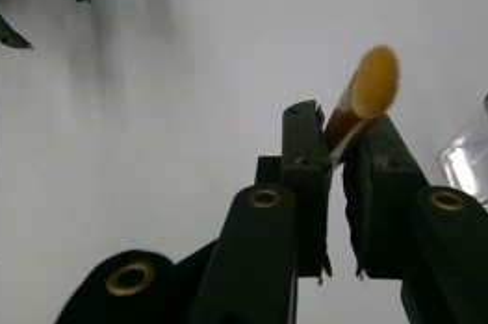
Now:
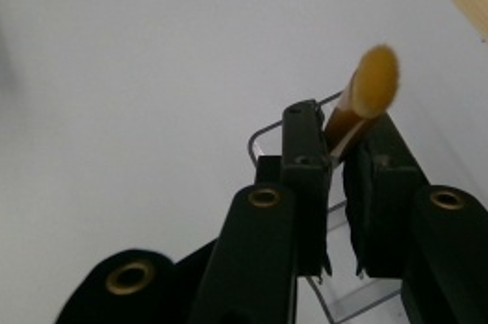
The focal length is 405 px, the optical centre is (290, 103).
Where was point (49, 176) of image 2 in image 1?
[205, 121]
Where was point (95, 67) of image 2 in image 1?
[258, 28]
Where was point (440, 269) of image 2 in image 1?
on the gripper
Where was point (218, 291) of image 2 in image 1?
on the gripper
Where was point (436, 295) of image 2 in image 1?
on the gripper
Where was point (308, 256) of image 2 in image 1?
on the gripper
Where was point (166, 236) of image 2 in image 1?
hidden
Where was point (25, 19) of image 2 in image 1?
out of view
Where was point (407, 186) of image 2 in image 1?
on the gripper
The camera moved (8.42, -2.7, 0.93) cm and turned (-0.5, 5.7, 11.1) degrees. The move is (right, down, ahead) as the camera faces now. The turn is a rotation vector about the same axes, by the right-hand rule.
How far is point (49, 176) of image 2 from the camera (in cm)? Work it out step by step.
Match in image 1: (205, 121)
Lens distortion: small
With the camera's turn undone = (205, 121) rotated by (0.5, -5.7, -11.1) degrees = (167, 138)
Disparity in x = 167 − 49 = 118 px
Pixels from centre = 167 − 290 = -123 px
Depth = (focal length × move right − pixels from centre × move ahead) ÷ disparity = (405 × 8.42 − (-123) × 0.93) ÷ 118 = (3410.1 − (-114.39)) ÷ 118 = 3524.49 ÷ 118 = 29.9 cm
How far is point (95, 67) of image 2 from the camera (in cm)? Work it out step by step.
Match in image 1: (258, 28)
Lens distortion: small
With the camera's turn undone = (258, 28) rotated by (0.5, -5.7, -11.1) degrees = (203, 35)
Disparity in x = 203 − 95 = 108 px
Pixels from centre = 203 − 290 = -87 px
Depth = (focal length × move right − pixels from centre × move ahead) ÷ disparity = (405 × 8.42 − (-87) × 0.93) ÷ 108 = (3410.1 − (-80.91)) ÷ 108 = 3491.01 ÷ 108 = 32.3 cm
